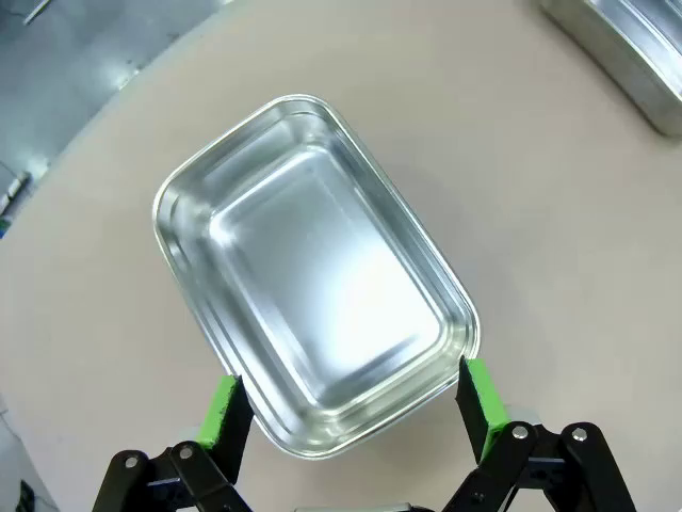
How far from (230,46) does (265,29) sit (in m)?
0.034

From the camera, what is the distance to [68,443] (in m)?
0.268

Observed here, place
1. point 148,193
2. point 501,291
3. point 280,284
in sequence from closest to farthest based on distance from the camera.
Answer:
point 501,291, point 280,284, point 148,193

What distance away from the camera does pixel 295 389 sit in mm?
248

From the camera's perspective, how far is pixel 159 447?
10.04 inches

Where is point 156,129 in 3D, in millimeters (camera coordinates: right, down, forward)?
(-157, -112, 291)

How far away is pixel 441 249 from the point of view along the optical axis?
24.7 cm

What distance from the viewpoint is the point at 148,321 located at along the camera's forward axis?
26.9 centimetres

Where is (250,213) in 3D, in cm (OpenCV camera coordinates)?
(-6.4, -3.4, 26.8)

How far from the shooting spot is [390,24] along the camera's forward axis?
27.4 centimetres

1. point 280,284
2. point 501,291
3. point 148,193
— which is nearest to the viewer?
point 501,291

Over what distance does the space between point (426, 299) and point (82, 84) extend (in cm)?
200.9

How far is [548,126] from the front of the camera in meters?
0.246

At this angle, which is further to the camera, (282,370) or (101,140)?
(101,140)

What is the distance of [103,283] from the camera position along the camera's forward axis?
279 mm

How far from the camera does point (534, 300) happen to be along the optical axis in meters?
0.233

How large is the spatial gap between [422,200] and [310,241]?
0.262ft

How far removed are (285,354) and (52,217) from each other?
26.6 cm

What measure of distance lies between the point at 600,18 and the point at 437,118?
158mm

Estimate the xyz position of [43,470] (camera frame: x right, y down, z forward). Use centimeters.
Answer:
(-30.8, 21.6, 26.9)

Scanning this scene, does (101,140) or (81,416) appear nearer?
(81,416)

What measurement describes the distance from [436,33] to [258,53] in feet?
0.482
